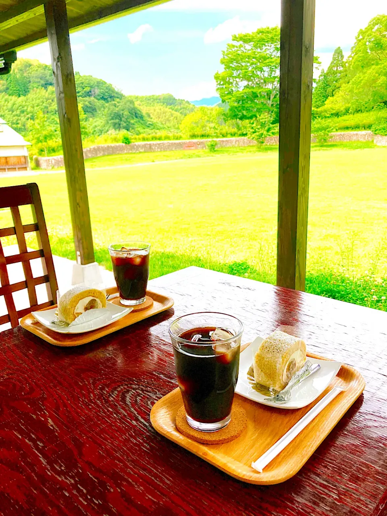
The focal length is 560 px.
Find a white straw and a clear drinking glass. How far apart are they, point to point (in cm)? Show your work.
White straw: at (294, 431), depth ≈ 71.5 cm
Clear drinking glass: at (206, 366), depth ≈ 71.0 cm
Difference in the image plane ≈ 14.0 cm
Depth difference = 71.5 − 71.0 = 0.5 cm
Total distance = √(difference in the image plane² + depth difference²) = √(14.0² + 0.5²) = 14.0 cm
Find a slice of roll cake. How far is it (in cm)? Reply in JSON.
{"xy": [278, 359], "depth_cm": 77.8}
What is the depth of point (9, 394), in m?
0.839
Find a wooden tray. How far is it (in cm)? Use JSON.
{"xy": [263, 431], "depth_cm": 72.6}
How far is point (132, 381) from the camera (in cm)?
86.0
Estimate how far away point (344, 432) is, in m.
0.728
